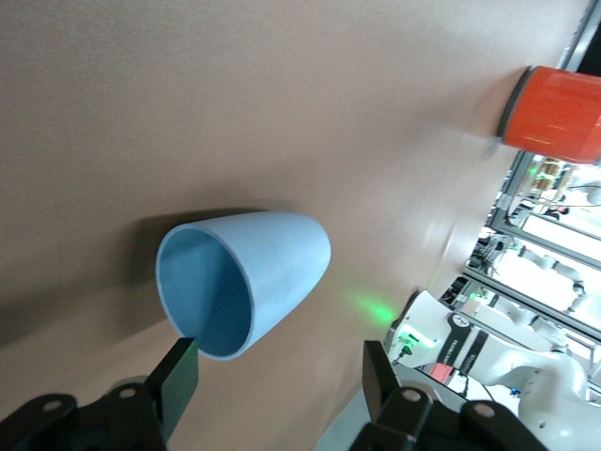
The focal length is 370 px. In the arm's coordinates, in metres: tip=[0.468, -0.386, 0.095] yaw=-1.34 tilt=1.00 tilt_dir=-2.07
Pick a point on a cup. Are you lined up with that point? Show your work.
Cup: pixel (213, 260)
Spot straight below the gripper: (172, 280)
Gap right in the picture ≈ 0.028 m
Gap up in the picture ≈ -0.006 m, ignoring height (the point only appears above the landing spot because of the viewpoint)
Picture right, in the arm's axes = (cos(yaw), sin(yaw)) = (cos(-1.34), sin(-1.34)) = (0.229, -0.973)
Picture up, in the arm's axes = (-sin(yaw), cos(yaw)) = (0.973, 0.229)
Move = gap right × picture right + gap up × picture up = 0.028 × (0.229, -0.973) + (-0.006) × (0.973, 0.229) = (0.001, -0.029) m
New position = tip + move = (0.468, -0.386) + (0.001, -0.029) = (0.469, -0.415) m
Length of the move = √(0.001² + (-0.029)²) = 0.029 m
Lined up (within 0.02 m)? 0.029 ≥ 0.02, so no
